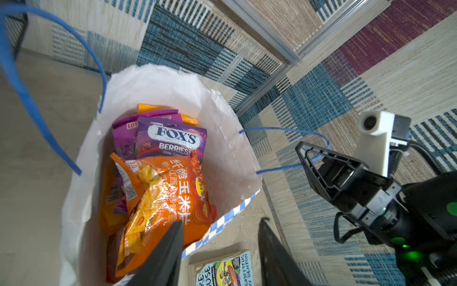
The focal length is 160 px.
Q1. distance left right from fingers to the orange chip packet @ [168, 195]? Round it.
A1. 6 centimeters left to line up with the orange chip packet @ [168, 195].

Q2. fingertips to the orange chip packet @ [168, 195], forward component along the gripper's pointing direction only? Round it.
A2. Looks like 9 centimeters.

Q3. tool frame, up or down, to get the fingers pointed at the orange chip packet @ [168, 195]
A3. For pointing at the orange chip packet @ [168, 195], the required vertical shift in gripper coordinates is down.

